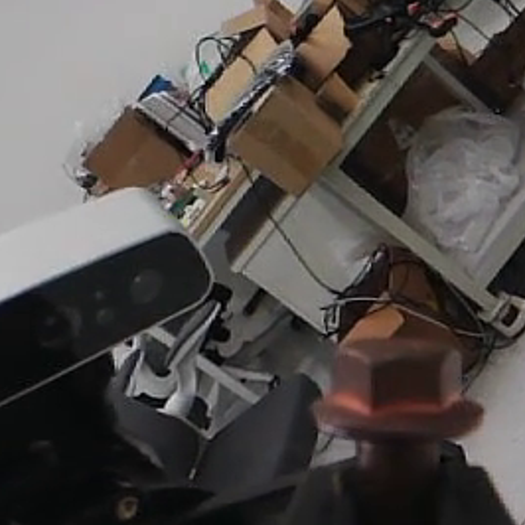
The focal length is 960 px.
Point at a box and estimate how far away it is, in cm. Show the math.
Pixel: (287, 139)
Opposite edges: (254, 107), (323, 166)
Size in the image = √((323 − 254)² + (166 − 107)²) = 91 px
Real size ≈ 18.4 cm
Distance = focal length × real size / size in the image = 960 × 18.4 / 91 = 194.1 cm
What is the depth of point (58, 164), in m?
3.38
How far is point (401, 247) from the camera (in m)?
2.21
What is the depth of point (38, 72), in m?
3.33
